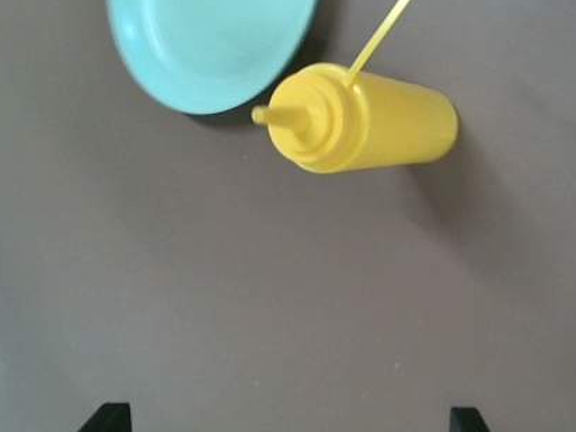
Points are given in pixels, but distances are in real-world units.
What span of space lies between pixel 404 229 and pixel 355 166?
0.13 metres

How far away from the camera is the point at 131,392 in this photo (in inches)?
21.08

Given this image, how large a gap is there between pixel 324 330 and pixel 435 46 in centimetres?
21.6

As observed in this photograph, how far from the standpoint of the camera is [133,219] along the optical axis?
50.6 cm

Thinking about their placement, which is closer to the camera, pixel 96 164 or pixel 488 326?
pixel 488 326

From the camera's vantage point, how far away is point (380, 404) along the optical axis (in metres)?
0.39

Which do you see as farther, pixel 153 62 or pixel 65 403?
pixel 65 403

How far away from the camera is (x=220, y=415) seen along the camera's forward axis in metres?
0.48

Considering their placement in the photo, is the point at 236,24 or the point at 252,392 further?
the point at 252,392

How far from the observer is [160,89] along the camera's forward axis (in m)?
0.44

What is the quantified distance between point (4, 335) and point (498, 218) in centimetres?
56.8

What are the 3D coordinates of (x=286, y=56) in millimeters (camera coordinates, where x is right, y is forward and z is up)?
(-1, 374, 109)

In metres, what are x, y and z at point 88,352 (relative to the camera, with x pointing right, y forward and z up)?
(-0.201, 0.563, -0.139)

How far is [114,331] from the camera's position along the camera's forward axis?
0.54 m

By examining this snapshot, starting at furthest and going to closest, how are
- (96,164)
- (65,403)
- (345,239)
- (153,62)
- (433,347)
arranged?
(65,403)
(96,164)
(153,62)
(345,239)
(433,347)

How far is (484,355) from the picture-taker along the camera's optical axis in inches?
13.44

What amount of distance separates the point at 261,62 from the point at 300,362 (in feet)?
0.75

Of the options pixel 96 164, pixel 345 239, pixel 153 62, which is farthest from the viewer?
pixel 96 164

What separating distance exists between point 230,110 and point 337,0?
0.355ft

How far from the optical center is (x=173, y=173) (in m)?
0.47

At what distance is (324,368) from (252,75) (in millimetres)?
226

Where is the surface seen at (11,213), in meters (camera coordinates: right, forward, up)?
(-0.297, 0.607, 0.002)

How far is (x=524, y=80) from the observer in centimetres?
31.3
